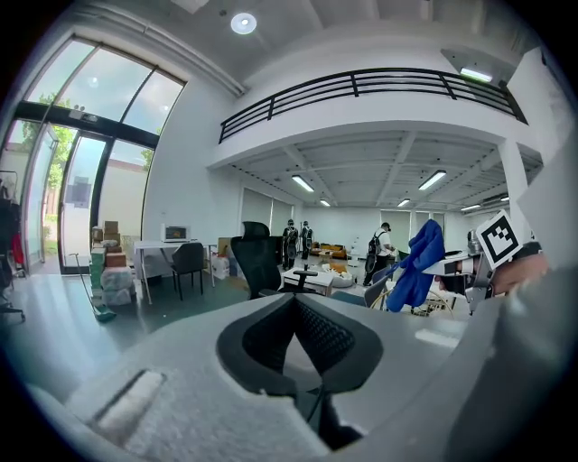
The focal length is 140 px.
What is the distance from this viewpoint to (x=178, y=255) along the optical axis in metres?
1.433

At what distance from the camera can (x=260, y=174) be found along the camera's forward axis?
3544 millimetres

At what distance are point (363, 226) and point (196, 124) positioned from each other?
5.383 meters

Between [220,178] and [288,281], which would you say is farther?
[220,178]

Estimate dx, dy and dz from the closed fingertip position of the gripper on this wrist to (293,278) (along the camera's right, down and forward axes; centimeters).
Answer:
(2.3, 53.7, 148.8)

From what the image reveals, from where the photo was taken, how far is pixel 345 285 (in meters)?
2.942

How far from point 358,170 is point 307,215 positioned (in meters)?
2.770

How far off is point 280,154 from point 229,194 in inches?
62.64

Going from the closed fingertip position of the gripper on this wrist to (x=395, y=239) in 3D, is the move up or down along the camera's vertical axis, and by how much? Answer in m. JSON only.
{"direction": "down", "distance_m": 0.287}

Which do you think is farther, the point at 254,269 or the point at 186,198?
the point at 186,198

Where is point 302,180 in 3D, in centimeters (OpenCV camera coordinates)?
(28.5, -120.4, 325.2)

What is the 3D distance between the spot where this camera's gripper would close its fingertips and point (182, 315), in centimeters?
178.5

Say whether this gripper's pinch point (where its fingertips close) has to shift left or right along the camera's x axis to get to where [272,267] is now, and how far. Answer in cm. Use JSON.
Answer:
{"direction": "left", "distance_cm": 17.6}

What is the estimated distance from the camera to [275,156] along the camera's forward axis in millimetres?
2611

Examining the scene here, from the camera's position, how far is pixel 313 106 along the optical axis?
162.6 cm

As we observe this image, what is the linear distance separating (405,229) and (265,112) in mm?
5212

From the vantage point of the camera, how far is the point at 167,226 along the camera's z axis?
157.4 cm

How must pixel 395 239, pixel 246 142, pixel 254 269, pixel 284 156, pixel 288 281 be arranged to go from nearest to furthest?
pixel 254 269 < pixel 288 281 < pixel 246 142 < pixel 284 156 < pixel 395 239

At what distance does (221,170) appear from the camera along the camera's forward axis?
2835 millimetres

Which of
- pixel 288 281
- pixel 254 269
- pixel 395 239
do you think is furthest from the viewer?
pixel 395 239

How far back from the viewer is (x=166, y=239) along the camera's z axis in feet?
5.239

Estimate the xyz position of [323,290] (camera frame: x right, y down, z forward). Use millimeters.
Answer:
(397, 744, 1578)

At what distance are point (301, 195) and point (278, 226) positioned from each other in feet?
4.939

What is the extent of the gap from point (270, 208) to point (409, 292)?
14.813 feet

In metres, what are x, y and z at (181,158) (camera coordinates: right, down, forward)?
(-2.130, -1.394, 2.069)

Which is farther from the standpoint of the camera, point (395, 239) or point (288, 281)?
point (395, 239)

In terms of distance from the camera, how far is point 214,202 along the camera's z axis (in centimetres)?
286.3
